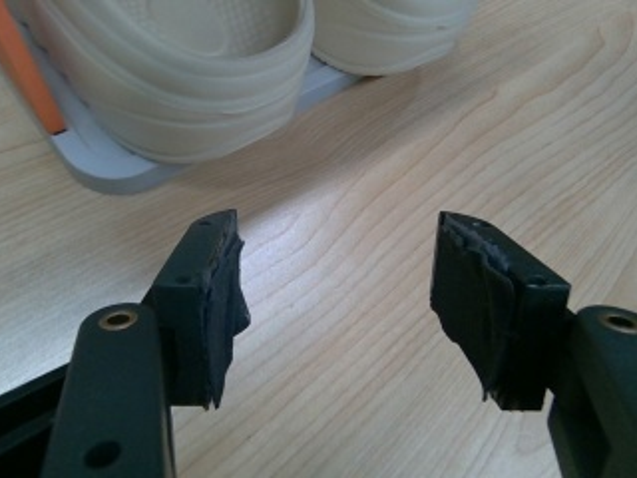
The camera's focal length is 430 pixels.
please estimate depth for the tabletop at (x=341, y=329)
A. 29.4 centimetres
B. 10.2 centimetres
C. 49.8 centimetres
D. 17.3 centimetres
D. 17.3 centimetres
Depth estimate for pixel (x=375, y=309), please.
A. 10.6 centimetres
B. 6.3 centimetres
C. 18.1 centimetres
C. 18.1 centimetres
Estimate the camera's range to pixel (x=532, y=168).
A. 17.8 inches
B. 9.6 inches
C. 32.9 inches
B. 9.6 inches
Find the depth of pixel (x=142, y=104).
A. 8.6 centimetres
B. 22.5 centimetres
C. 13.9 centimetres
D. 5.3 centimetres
C. 13.9 centimetres
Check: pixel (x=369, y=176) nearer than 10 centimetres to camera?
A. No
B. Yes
A. No
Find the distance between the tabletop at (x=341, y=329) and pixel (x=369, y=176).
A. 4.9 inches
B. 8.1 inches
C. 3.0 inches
C. 3.0 inches
